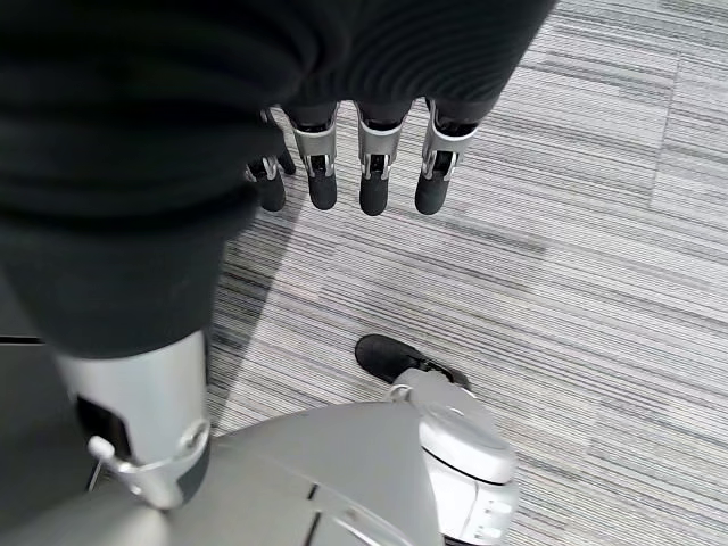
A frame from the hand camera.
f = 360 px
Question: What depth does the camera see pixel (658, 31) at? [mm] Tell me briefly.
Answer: Maybe 595 millimeters.

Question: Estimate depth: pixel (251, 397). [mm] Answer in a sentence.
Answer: That's 590 millimeters.

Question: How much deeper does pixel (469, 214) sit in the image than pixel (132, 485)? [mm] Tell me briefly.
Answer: 511 millimeters more distance.

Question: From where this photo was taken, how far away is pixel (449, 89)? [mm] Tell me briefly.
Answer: Around 84 millimeters.

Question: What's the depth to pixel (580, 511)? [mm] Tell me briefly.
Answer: Looks like 494 millimeters.

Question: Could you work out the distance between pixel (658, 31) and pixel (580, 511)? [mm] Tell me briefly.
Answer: Looks like 775 millimeters.

